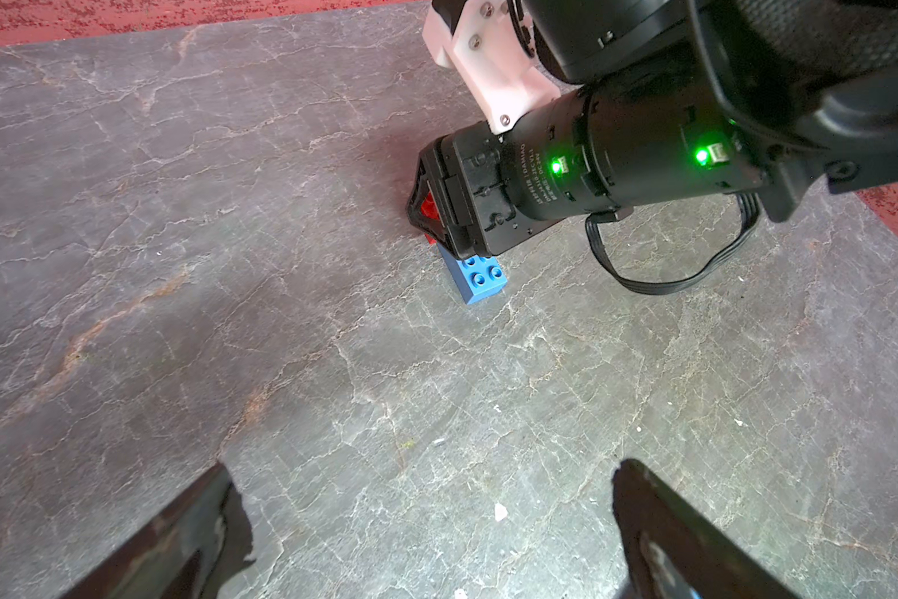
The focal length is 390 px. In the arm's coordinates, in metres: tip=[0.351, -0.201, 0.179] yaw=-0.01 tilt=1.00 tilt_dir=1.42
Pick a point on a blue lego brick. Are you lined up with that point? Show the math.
Blue lego brick: pixel (476, 273)
Where the gripper would land if it went straight down: (368, 490)
Gap right in the image ≈ 0.072 m
Gap up in the image ≈ 0.136 m
Image right, in the arm's axes = (cos(yaw), sin(yaw)) = (cos(-0.01), sin(-0.01)) = (1.000, -0.010)
Image up, in the arm's axes = (-sin(yaw), cos(yaw)) = (0.010, 1.000)
Move = gap right × image right + gap up × image up = 0.072 × (1.000, -0.010) + 0.136 × (0.010, 1.000) = (0.073, 0.135) m
New position = tip + move = (0.351, -0.201) + (0.073, 0.135) = (0.424, -0.066) m
Distance to move = √(0.073² + 0.135²) = 0.153 m
Lined up (within 0.02 m)? 0.153 ≥ 0.02, so no
